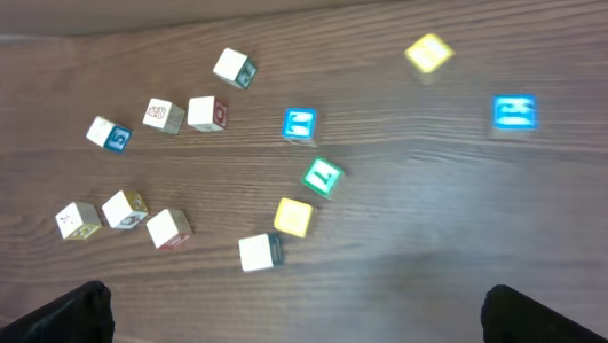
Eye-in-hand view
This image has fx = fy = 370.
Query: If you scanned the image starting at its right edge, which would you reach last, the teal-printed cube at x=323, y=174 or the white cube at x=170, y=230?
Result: The white cube.
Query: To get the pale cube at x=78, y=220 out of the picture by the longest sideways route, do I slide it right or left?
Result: Right.
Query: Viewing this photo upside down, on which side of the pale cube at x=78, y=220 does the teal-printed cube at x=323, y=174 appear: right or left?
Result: Left.
